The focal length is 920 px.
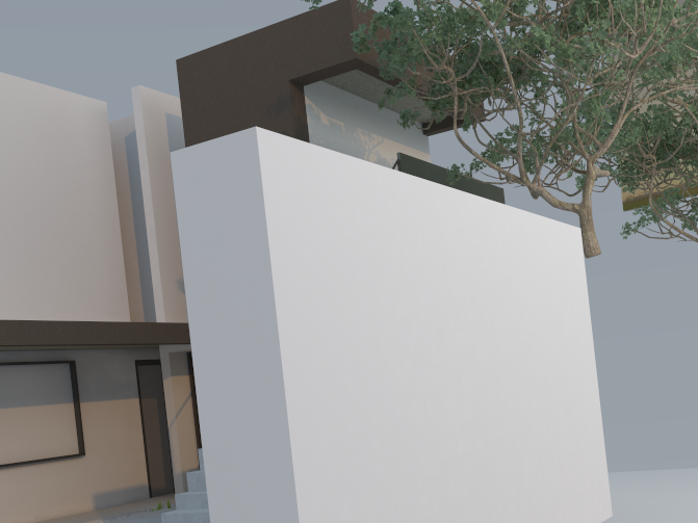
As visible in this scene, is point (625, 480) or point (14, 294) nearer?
point (14, 294)

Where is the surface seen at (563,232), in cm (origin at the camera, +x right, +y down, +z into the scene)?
(166, -23, 712)

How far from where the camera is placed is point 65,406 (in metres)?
12.3

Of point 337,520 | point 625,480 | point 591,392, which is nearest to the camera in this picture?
point 337,520

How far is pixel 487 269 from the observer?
5775 millimetres

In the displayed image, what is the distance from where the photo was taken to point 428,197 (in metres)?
5.23

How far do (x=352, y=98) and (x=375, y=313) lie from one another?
28.7 feet

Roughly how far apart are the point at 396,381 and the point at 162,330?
7.15 metres

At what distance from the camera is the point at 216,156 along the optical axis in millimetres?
4083

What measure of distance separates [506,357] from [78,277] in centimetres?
854

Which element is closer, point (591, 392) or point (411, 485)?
point (411, 485)

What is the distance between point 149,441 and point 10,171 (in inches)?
164

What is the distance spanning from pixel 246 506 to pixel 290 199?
1350 millimetres

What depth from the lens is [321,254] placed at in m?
4.23

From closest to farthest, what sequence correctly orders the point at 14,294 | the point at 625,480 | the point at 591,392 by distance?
the point at 591,392 < the point at 14,294 < the point at 625,480

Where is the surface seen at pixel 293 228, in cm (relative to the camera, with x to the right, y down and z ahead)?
(-24, -14, 408)

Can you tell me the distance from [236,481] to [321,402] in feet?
1.65

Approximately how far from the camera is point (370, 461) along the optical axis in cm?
427

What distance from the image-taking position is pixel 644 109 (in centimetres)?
2152

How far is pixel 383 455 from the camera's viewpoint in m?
4.37

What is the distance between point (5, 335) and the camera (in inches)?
372

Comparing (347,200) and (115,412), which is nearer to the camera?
(347,200)

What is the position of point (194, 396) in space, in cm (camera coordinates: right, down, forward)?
(-221, 193, 1312)
